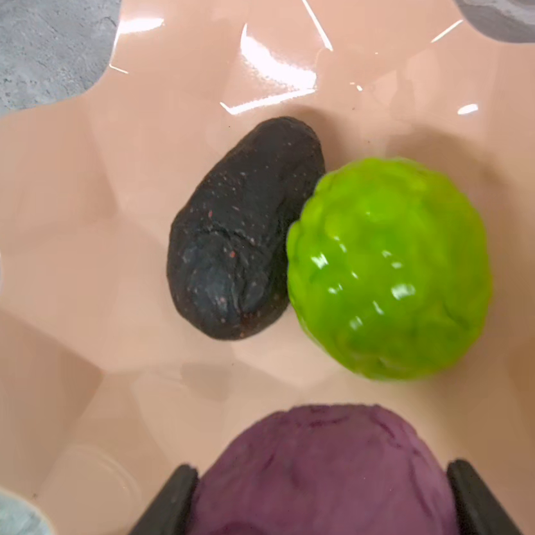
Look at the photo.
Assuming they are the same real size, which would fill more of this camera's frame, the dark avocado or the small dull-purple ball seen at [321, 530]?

The small dull-purple ball.

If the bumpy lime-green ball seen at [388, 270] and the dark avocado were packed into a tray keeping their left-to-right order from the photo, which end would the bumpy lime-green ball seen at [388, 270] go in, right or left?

Right.

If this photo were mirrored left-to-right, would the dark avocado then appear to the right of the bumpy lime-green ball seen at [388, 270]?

Yes.

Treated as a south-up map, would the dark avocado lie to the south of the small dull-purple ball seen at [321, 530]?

Yes.

